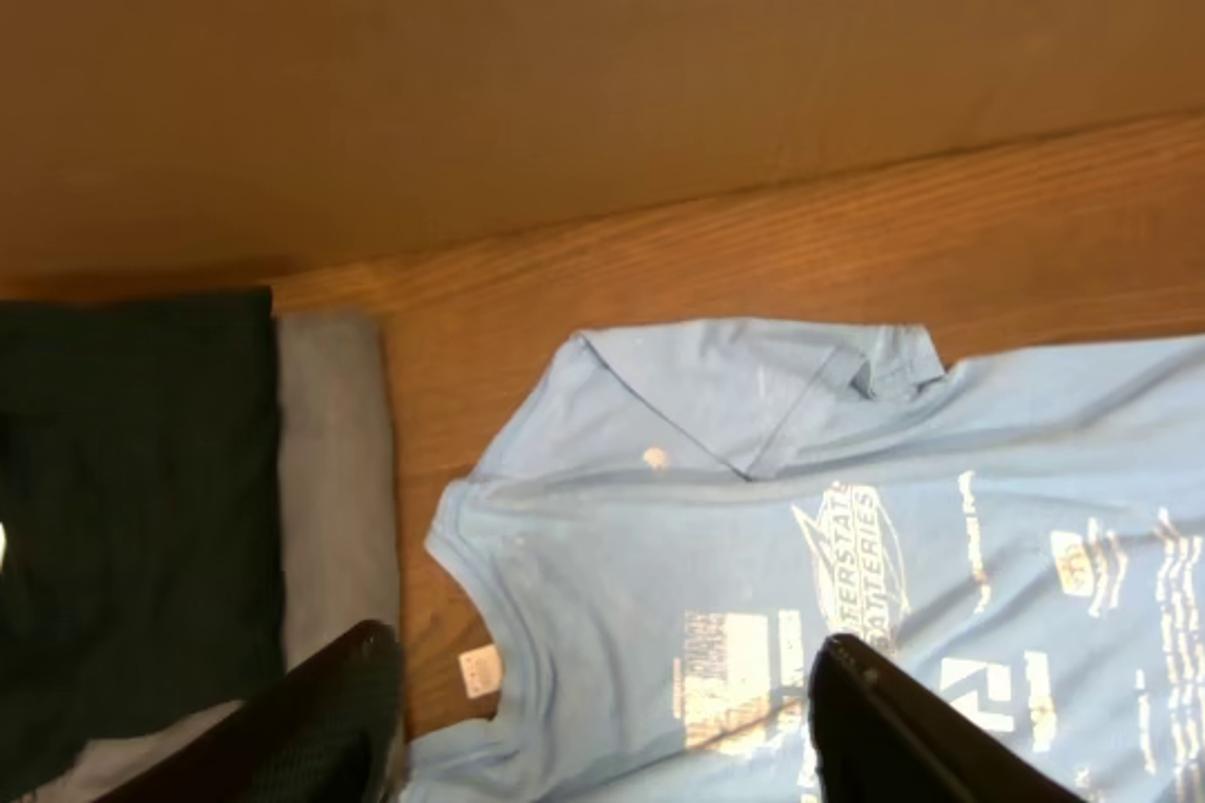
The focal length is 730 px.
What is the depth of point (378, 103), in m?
0.369
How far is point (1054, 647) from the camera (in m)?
0.439
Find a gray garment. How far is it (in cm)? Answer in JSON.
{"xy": [333, 465], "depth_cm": 42.1}
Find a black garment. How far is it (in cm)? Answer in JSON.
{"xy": [85, 413], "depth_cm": 38.1}
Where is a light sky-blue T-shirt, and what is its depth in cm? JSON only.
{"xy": [755, 487], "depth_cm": 47.2}
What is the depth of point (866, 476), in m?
0.473
